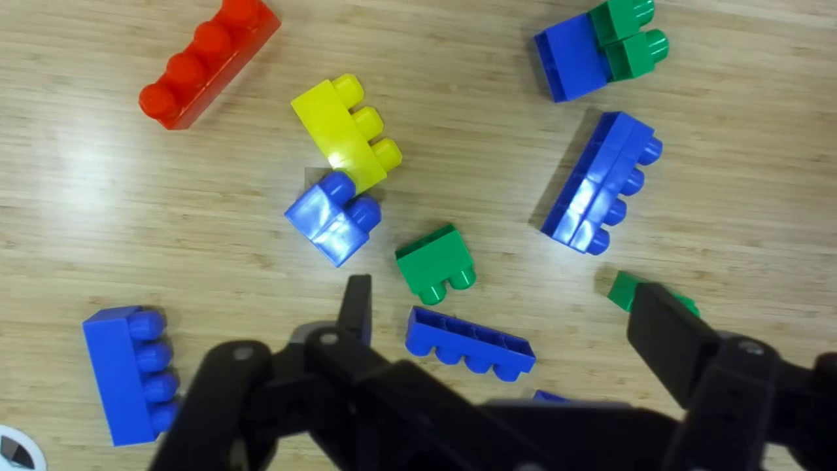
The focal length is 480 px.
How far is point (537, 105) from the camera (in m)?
0.446
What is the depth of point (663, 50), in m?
0.387
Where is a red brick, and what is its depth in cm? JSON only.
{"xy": [203, 65], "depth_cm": 35.9}
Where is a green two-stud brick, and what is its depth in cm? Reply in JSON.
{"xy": [437, 261], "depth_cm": 43.6}
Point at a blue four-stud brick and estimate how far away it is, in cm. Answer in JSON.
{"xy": [470, 341], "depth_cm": 45.5}
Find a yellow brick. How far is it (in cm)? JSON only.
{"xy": [342, 134], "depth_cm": 39.8}
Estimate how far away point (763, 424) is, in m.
0.083
